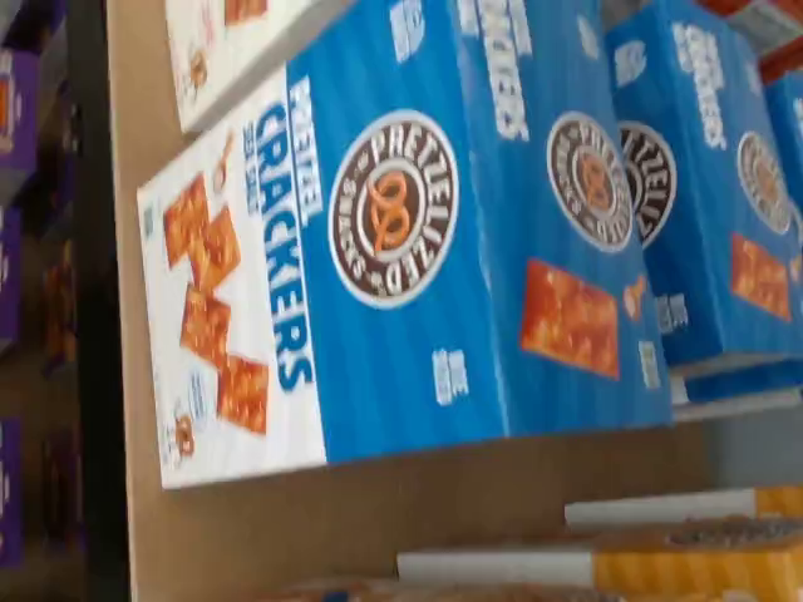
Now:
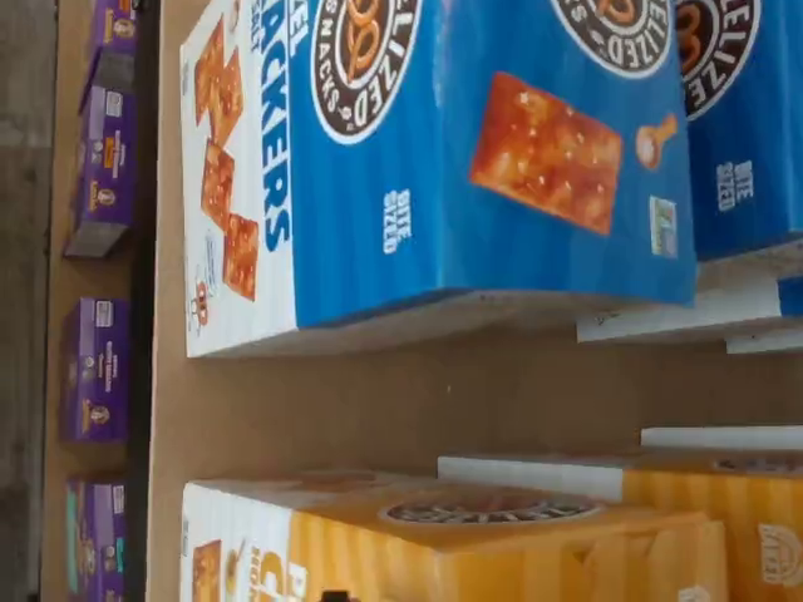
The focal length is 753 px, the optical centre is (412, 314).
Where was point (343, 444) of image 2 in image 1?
[312, 556]
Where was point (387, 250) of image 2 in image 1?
[441, 401]
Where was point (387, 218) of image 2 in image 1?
[438, 375]
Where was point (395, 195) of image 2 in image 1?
[446, 355]
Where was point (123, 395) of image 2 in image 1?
[16, 517]
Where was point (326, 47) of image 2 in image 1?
[346, 222]
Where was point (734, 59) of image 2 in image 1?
[659, 213]
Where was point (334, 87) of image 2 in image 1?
[359, 257]
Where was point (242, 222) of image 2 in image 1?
[245, 363]
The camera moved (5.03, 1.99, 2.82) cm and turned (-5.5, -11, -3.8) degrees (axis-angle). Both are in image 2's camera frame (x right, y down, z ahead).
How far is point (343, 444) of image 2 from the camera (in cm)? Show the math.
In image 1: (312, 556)
Lens distortion: small
Without the rotation = (312, 556) rotated by (5.5, 11, 3.8) degrees = (445, 474)
Disparity in x = 445 - 343 = 102 px
Pixels from centre = 445 - 412 = 33 px
Depth = (focal length * move right - pixels from centre * move ahead) / disparity = (753 * 5.03 - 33 * 2.82) / 102 = (3787.59 - 93.06) / 102 = 3694.53 / 102 = 36.2 cm
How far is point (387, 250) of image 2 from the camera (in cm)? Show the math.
In image 1: (441, 401)
Lens distortion: small
Without the rotation = (441, 401) rotated by (5.5, 11, 3.8) degrees = (584, 336)
Disparity in x = 584 - 387 = 197 px
Pixels from centre = 584 - 412 = 172 px
Depth = (focal length * move right - pixels from centre * move ahead) / disparity = (753 * 5.03 - 172 * 2.82) / 197 = (3787.59 - 485.04) / 197 = 3302.55 / 197 = 16.8 cm
